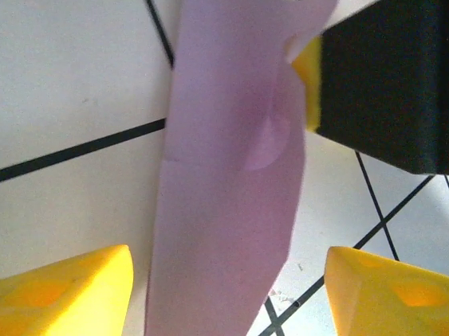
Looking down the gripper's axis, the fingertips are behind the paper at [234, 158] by 2 inches.
